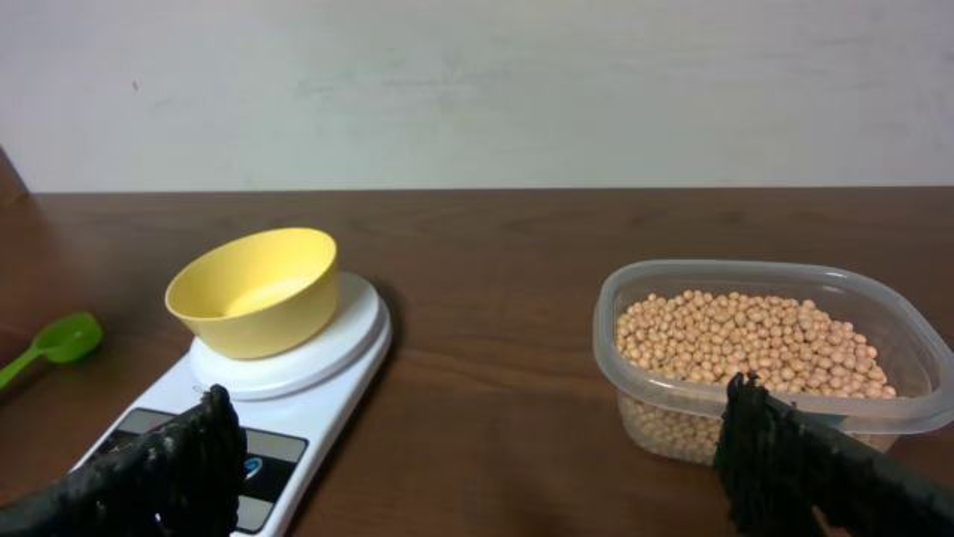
[request] If this photo were cropped to just its left half, would most of the empty pale yellow bowl seen at <255, 291> survive the crop?
[reply] yes
[request] To set a sponge in the opposite half of the image from the tan beans seen at <746, 336>, should the robot put it in the left or right half?
[reply] left
[request] In a left-right flipped copy of this image, is the tan beans seen at <746, 336> to the right or left of the gripper?
[reply] left
